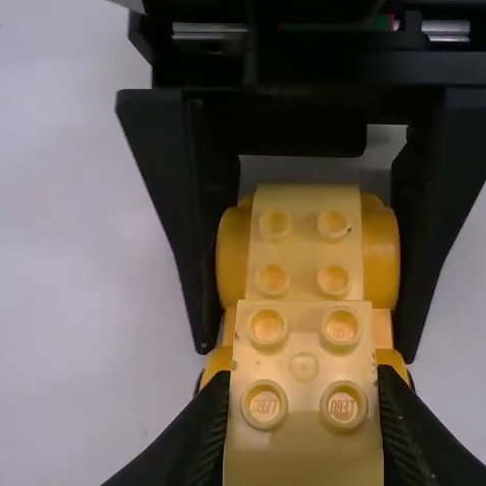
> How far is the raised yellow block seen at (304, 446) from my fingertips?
roughly 16 mm
